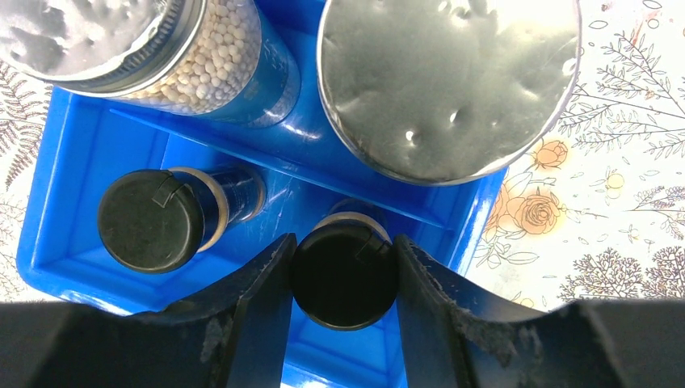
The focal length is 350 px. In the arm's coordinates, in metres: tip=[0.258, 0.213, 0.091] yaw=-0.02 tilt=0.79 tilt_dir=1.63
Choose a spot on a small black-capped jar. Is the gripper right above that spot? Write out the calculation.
Small black-capped jar: at (343, 279)
Where the gripper would land: (343, 240)
Gap right in the image ≈ 0.003 m
Gap up in the image ≈ -0.007 m
Image right, in the arm's axes = (cos(yaw), sin(yaw)) = (cos(-0.02), sin(-0.02)) = (1.000, -0.020)
Image up, in the arm's axes = (-sin(yaw), cos(yaw)) = (0.020, 1.000)
Move = gap right × image right + gap up × image up = 0.003 × (1.000, -0.020) + (-0.007) × (0.020, 1.000) = (0.003, -0.007) m
Goal = tip + move = (0.258, 0.213) + (0.003, -0.007) = (0.261, 0.206) m
Length of the move = √(0.003² + (-0.007)²) = 0.008 m
Lined up (within 0.02 m)? 0.008 < 0.02, so yes
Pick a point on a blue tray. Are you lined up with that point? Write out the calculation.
Blue tray: at (73, 162)
Where the gripper would land: (343, 240)
Gap right in the image ≈ -0.130 m
Gap up in the image ≈ 0.034 m
Image right, in the arm's axes = (cos(yaw), sin(yaw)) = (cos(-0.02), sin(-0.02)) = (1.000, -0.020)
Image up, in the arm's axes = (-sin(yaw), cos(yaw)) = (0.020, 1.000)
Move = gap right × image right + gap up × image up = -0.130 × (1.000, -0.020) + 0.034 × (0.020, 1.000) = (-0.129, 0.037) m
Goal = tip + move = (0.258, 0.213) + (-0.129, 0.037) = (0.129, 0.250) m
Length of the move = √((-0.129)² + 0.037²) = 0.134 m
Lined up (within 0.02 m)? 0.134 ≥ 0.02, so no
